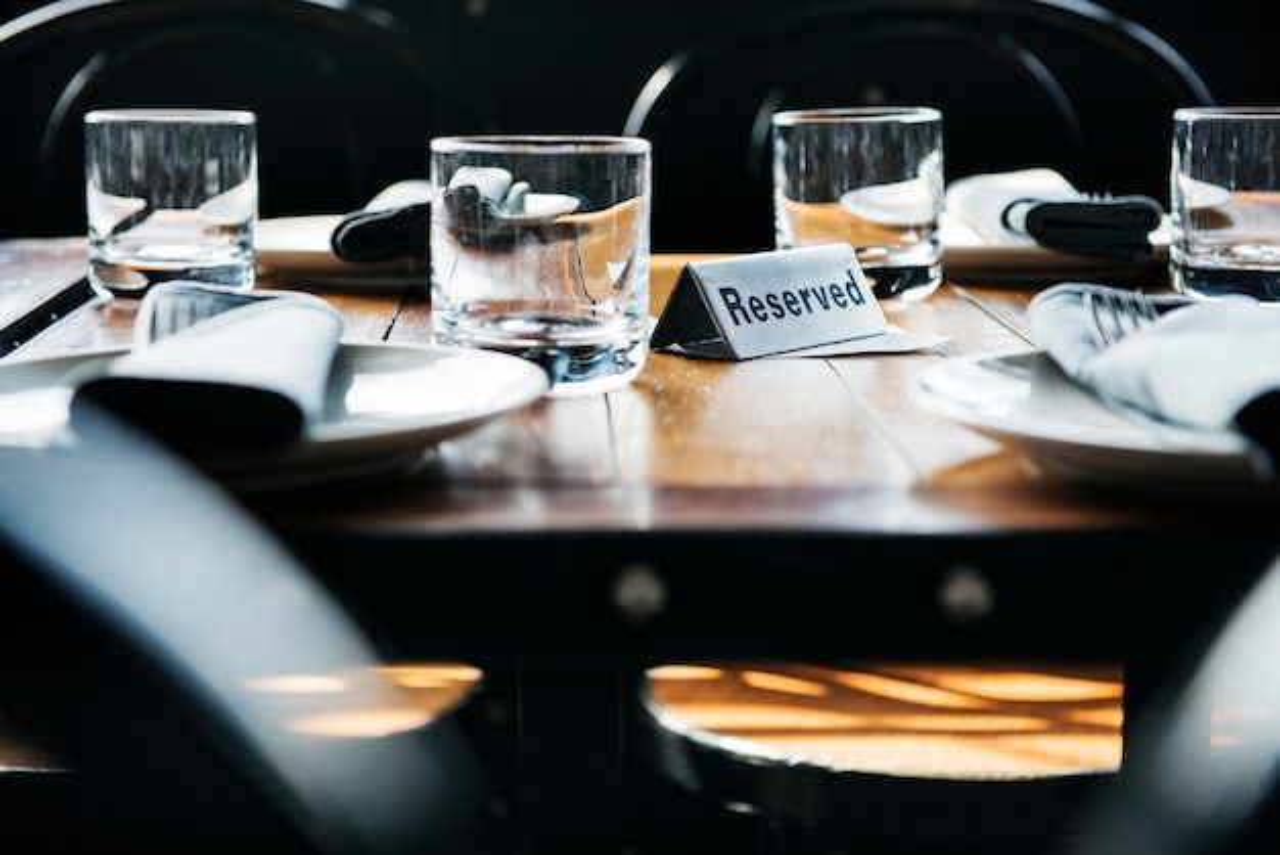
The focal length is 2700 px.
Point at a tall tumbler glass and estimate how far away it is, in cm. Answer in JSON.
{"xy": [544, 252], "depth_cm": 103.5}
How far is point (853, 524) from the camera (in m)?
0.891
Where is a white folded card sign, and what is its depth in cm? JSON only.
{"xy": [769, 303], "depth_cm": 119.9}
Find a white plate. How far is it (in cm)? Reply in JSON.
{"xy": [1039, 260], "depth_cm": 142.9}
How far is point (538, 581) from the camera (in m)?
0.888
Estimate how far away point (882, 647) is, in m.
0.893
